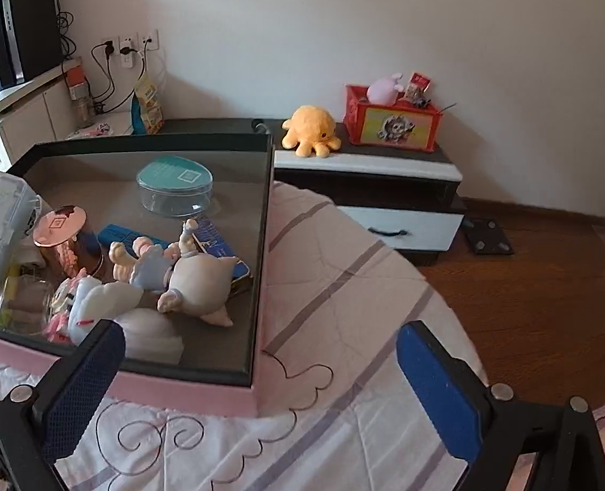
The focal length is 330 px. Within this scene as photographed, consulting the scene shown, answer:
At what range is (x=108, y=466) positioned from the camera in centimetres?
12.7

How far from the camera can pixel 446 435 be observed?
0.243ft

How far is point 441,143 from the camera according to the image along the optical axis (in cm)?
133.8

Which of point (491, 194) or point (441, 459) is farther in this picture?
point (491, 194)

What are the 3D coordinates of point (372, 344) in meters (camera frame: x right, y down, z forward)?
(0.047, 0.064, 0.205)

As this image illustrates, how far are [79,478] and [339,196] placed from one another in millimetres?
1021

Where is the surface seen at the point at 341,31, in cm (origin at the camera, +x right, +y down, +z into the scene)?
(16.8, -77.5, 101.8)

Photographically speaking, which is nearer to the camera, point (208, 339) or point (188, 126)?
point (208, 339)

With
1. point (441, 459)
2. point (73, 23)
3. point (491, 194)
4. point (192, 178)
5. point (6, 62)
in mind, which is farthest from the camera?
point (491, 194)

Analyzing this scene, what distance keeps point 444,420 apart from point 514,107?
1631mm

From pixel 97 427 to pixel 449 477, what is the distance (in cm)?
20.4

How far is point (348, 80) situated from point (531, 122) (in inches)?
38.15

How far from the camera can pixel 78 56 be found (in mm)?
944

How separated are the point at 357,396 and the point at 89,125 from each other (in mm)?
1328

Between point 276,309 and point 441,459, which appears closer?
point 441,459

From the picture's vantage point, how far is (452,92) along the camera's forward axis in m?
1.177

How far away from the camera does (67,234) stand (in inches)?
7.15

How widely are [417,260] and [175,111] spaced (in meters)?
1.137

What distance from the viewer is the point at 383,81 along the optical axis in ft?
3.389

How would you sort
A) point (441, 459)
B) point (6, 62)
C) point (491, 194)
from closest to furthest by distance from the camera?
point (441, 459) < point (6, 62) < point (491, 194)

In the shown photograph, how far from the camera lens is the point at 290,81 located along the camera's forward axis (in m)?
1.142

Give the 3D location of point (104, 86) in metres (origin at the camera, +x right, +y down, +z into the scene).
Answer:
(-0.785, -0.649, 1.046)

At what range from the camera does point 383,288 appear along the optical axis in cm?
24.1
